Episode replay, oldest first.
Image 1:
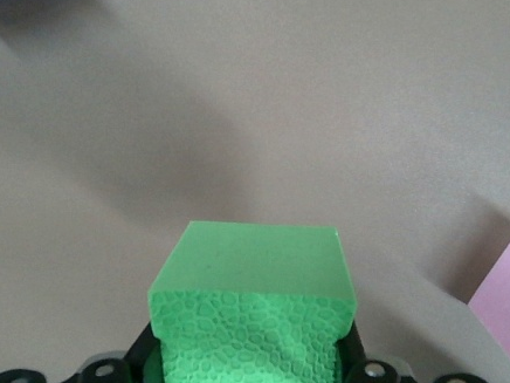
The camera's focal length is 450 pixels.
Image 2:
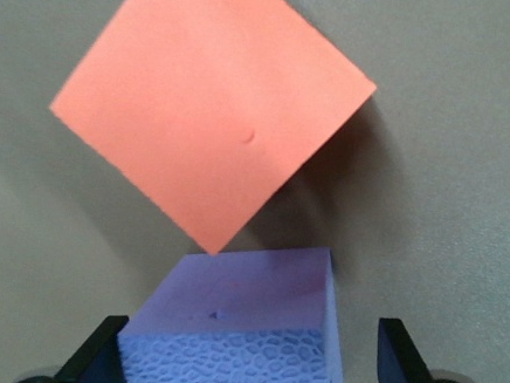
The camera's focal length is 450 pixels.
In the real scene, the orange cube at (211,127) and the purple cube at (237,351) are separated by 6.3 centimetres, point to point.
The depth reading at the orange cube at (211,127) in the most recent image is 11.6 centimetres.
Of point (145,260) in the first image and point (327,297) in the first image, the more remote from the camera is point (145,260) in the first image.
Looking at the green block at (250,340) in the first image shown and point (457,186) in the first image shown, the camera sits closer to the green block at (250,340) in the first image shown.
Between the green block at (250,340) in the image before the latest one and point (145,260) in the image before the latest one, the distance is 18.1 centimetres.
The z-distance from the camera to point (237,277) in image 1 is 13.9 centimetres.
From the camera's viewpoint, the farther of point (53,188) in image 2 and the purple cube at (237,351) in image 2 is point (53,188) in image 2.
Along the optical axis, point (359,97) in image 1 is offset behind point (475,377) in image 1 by 15.6 centimetres.
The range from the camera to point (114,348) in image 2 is 14.2 centimetres.
